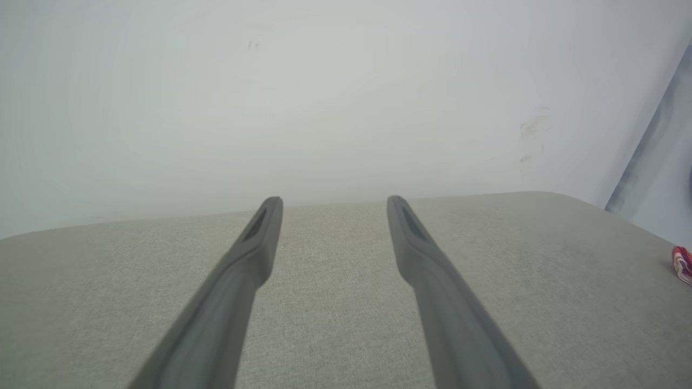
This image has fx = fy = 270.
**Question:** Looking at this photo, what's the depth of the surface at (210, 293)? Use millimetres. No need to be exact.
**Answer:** about 67 millimeters

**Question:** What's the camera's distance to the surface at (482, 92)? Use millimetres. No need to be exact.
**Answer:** about 650 millimeters

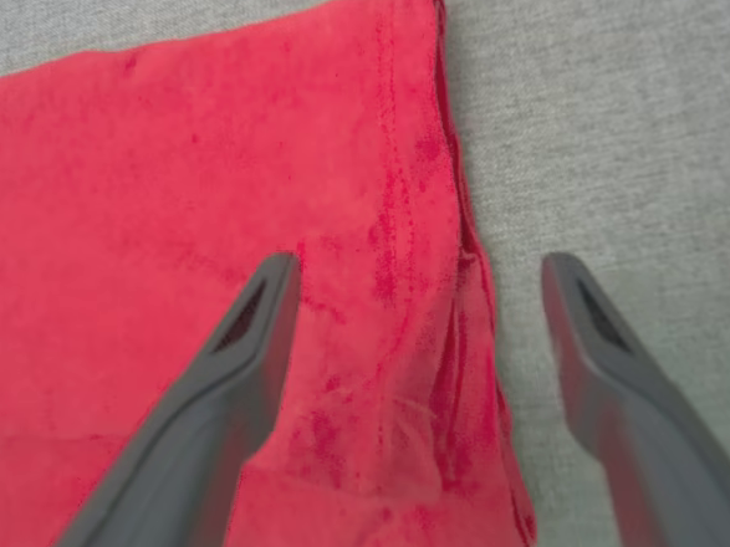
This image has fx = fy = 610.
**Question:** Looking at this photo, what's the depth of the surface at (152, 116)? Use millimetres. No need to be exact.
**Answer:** about 170 millimeters

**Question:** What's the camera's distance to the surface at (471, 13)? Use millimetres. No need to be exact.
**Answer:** about 155 millimeters

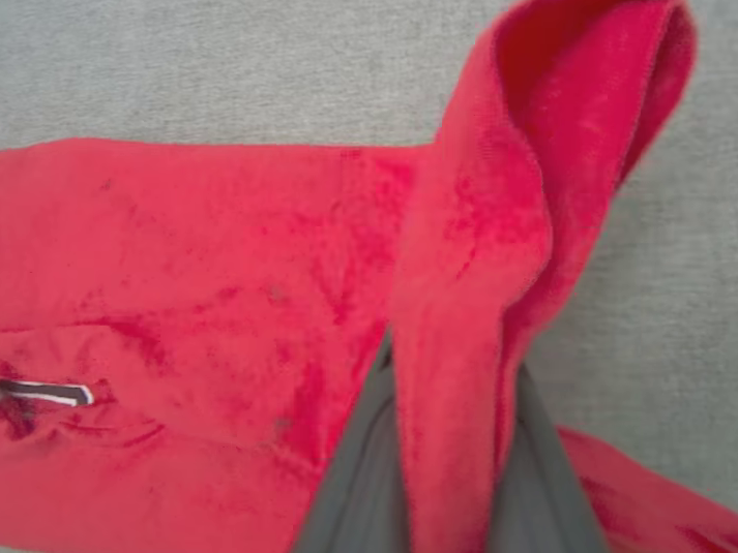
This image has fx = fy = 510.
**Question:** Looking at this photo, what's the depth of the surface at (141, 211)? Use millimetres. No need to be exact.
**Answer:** about 185 millimeters

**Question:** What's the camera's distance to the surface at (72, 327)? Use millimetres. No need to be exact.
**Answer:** about 187 millimeters

